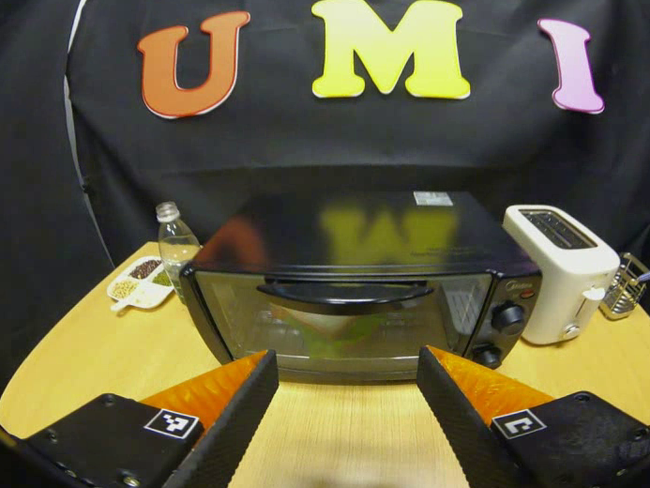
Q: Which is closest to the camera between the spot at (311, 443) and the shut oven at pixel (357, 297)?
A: The shut oven at pixel (357, 297).
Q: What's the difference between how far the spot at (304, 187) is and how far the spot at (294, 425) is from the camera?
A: ~37.7 cm.
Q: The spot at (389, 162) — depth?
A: ~61.6 cm.
